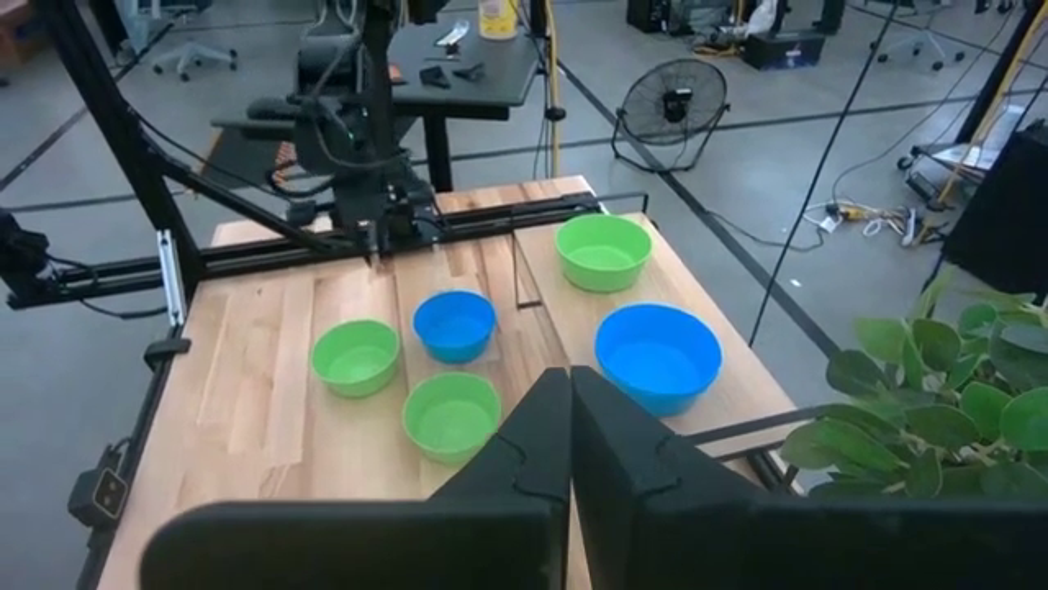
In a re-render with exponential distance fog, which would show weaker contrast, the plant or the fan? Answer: The fan.
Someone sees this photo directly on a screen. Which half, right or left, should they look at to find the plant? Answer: Right.
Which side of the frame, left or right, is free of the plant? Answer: Left.
